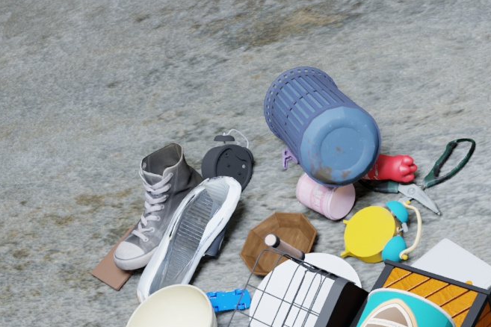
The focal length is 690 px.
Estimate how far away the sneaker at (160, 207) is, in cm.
121.2
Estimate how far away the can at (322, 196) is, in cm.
111.6
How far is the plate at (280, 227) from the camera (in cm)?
111.4
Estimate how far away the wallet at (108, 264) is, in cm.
125.2
